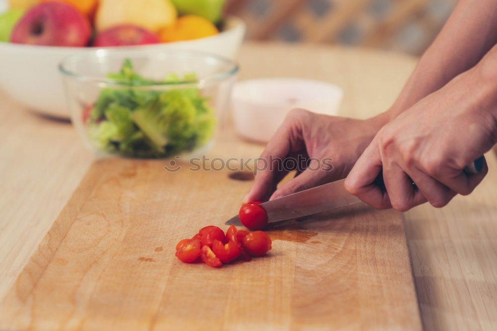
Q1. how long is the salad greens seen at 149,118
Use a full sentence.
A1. The longest visible dimension of the salad greens seen at 149,118 is 146mm.

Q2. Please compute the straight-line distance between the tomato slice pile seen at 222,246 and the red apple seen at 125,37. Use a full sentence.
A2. Taking depth into account, the tomato slice pile seen at 222,246 and the red apple seen at 125,37 are 411mm apart.

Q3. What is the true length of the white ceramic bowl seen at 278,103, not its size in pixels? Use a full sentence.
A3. The actual length of the white ceramic bowl seen at 278,103 is close to 142mm.

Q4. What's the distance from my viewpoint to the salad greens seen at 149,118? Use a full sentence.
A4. In this image, the depth of the salad greens seen at 149,118 is roughly 1013mm.

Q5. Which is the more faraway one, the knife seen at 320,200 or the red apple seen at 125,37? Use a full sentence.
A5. Of the two, the knife seen at 320,200 and the red apple seen at 125,37, the farther is the red apple.

